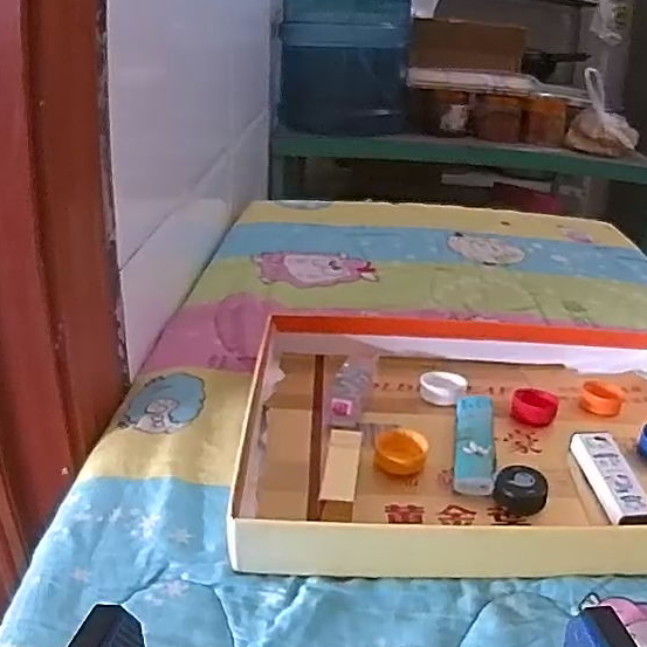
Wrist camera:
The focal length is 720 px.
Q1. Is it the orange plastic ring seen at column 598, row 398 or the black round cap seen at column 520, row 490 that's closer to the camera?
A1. The black round cap sits closer.

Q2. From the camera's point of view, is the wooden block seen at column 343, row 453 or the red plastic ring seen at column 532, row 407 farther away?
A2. The red plastic ring, it's more distant.

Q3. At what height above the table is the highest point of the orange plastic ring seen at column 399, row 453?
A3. It reaches 16mm.

